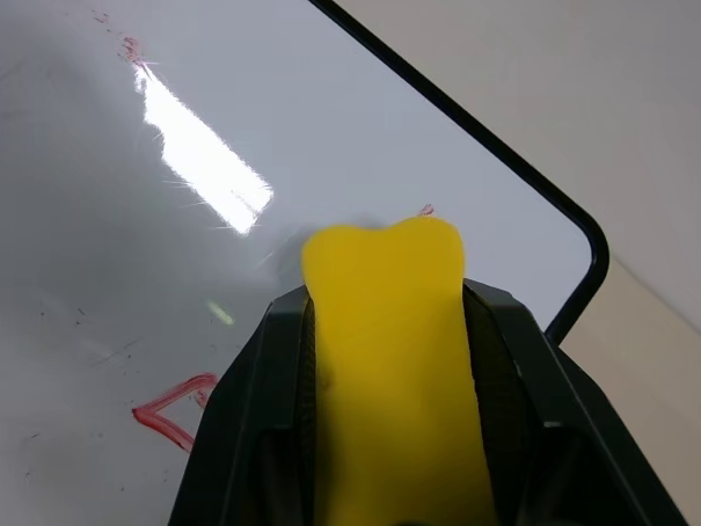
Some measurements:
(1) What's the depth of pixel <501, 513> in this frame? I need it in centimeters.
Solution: I'd say 7.2 centimeters.
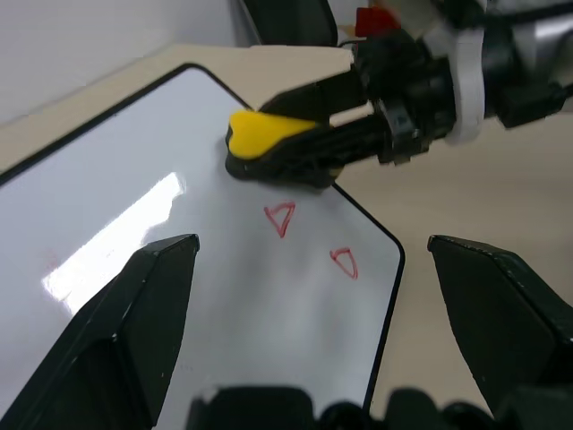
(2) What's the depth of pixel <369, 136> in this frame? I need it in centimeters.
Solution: I'd say 17.3 centimeters.
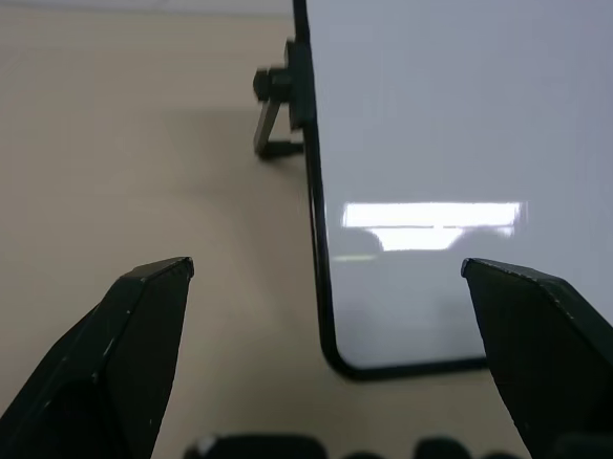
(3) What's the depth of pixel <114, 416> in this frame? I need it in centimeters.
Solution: I'd say 6.1 centimeters.
